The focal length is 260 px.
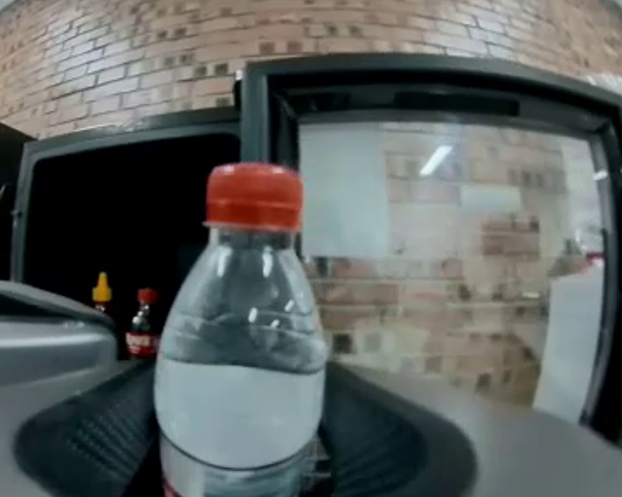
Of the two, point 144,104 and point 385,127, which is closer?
point 385,127

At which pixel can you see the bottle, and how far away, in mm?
(239, 395), 62 mm

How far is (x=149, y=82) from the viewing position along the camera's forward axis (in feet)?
1.955

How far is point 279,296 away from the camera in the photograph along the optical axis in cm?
7.2

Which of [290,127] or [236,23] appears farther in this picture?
[236,23]

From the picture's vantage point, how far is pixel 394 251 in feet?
0.668

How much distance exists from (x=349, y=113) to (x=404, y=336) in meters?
0.179

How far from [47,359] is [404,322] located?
0.721 ft

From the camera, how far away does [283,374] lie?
0.220 feet

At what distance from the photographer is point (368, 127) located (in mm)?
202

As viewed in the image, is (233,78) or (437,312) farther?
(233,78)

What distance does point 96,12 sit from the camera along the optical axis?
0.576m

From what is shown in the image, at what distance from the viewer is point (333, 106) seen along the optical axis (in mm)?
195

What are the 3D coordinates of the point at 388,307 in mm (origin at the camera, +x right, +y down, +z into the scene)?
(60, 45, 203)

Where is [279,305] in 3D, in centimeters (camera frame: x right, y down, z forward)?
(-0.8, 1.6, 7.1)

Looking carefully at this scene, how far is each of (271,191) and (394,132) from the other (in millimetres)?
169

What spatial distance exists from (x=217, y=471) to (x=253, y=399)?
2.9 cm

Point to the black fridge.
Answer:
[123,212]

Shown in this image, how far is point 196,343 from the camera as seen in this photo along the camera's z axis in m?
0.065
